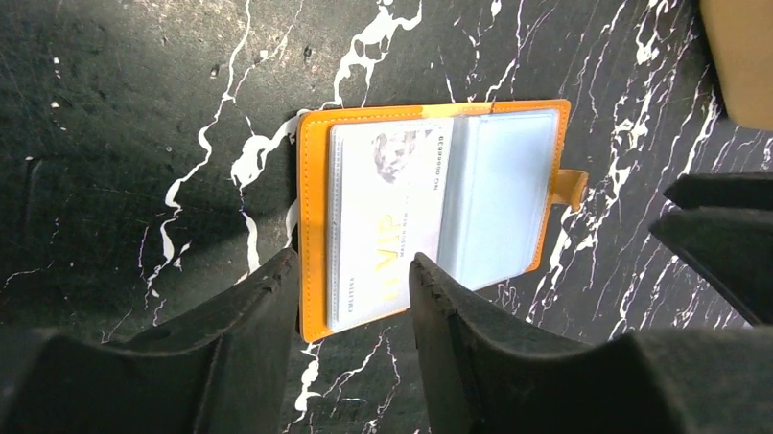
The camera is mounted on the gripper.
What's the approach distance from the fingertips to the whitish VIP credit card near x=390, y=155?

Approximately 1.8 inches

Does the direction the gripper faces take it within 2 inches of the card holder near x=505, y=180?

No

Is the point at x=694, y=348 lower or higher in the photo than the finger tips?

Lower

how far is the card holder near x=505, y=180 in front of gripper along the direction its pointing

Approximately 2.5 inches

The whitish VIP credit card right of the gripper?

Yes

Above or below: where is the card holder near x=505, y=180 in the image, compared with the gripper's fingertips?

Above

